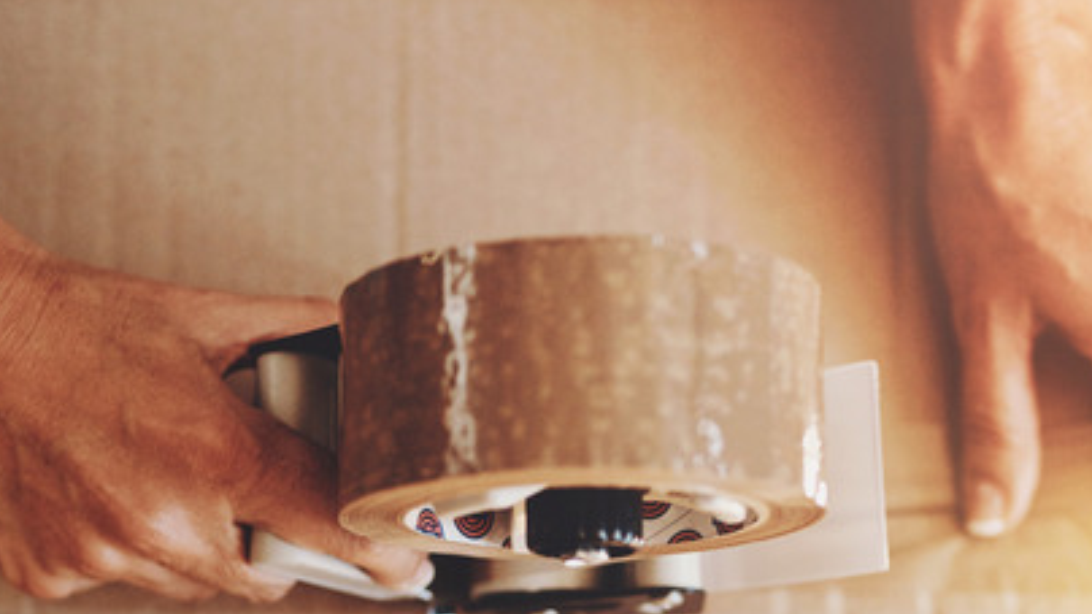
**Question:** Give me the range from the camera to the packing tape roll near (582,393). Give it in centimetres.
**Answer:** 41.2 centimetres from the camera.

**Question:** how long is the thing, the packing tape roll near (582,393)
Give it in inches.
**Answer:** Somewhere around 4.4 inches.

